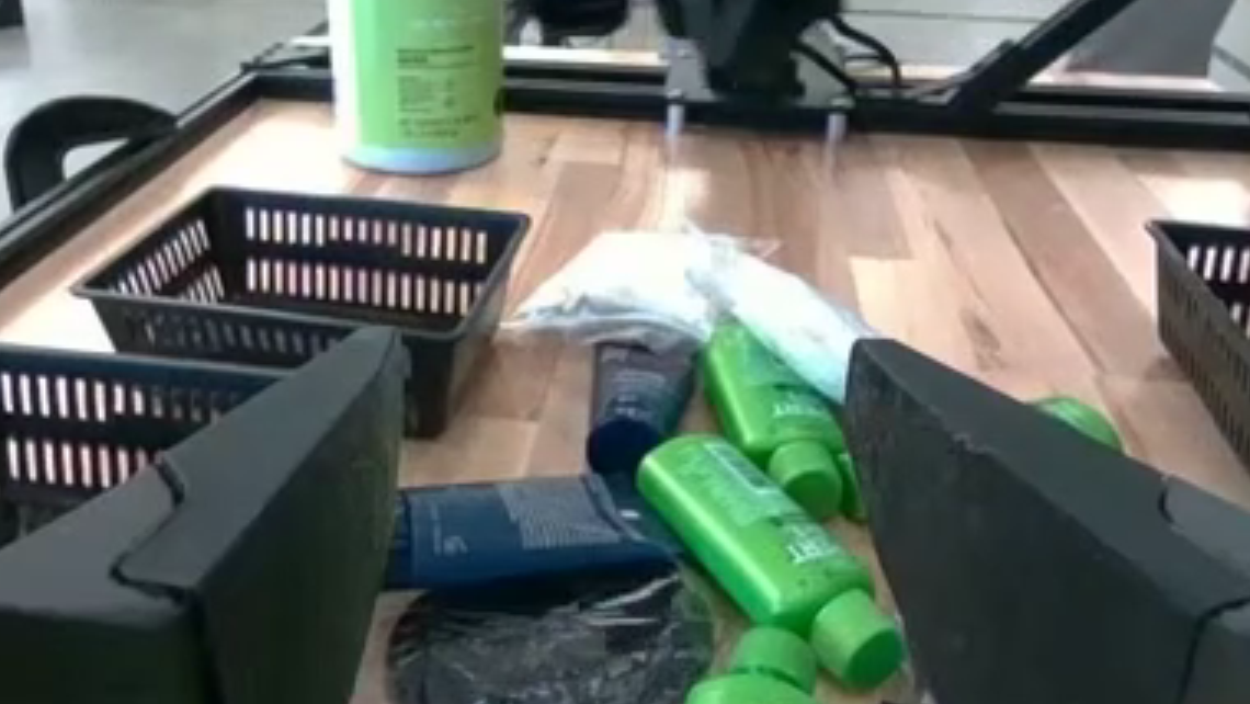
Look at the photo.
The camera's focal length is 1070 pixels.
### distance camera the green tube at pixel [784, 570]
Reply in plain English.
About 12.2 in.

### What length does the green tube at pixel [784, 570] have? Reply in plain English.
I'd guess 4.0 in.

